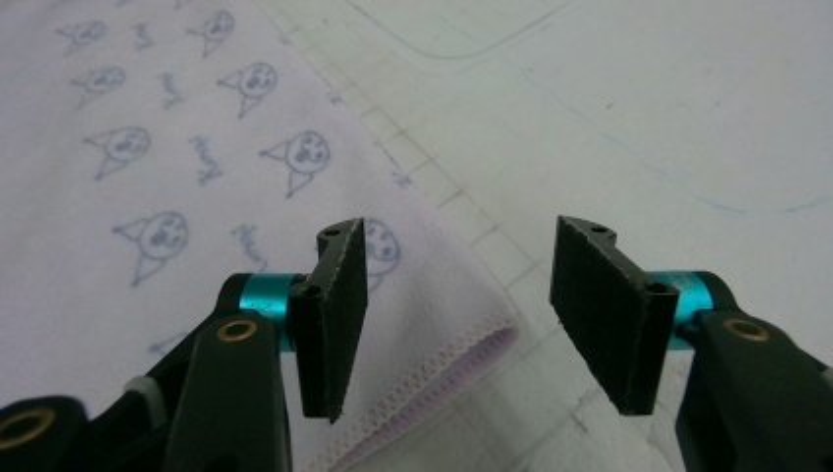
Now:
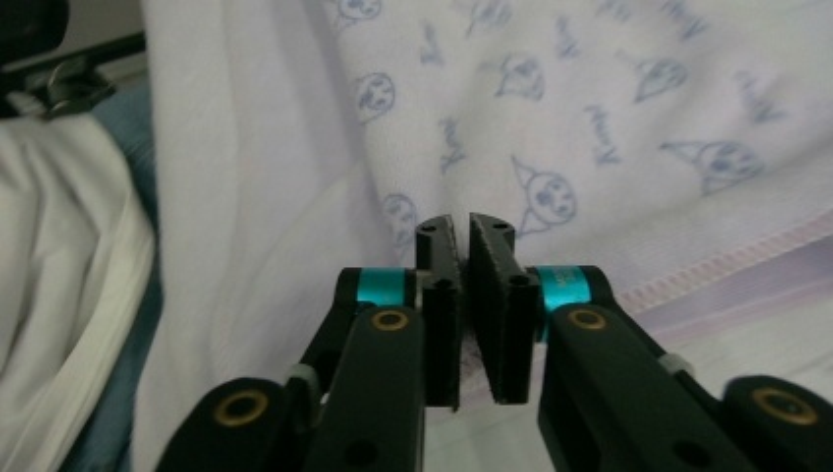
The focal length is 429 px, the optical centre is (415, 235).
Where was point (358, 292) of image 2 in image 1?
on the gripper
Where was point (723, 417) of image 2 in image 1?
on the gripper
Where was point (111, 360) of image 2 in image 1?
out of view
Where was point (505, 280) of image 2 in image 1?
on the gripper
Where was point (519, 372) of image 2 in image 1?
on the gripper
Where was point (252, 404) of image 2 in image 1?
on the gripper
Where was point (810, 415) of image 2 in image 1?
on the gripper
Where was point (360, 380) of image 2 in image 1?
on the gripper
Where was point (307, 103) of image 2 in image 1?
out of view
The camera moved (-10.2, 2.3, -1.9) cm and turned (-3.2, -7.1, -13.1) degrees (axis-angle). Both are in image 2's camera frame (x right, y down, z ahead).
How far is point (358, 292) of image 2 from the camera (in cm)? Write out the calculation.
Match in image 1: it moves with the camera, so can't triangulate
Depth ≈ 8.7 cm
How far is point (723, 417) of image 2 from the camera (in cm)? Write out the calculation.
Match in image 1: it moves with the camera, so can't triangulate
Depth ≈ 5.5 cm
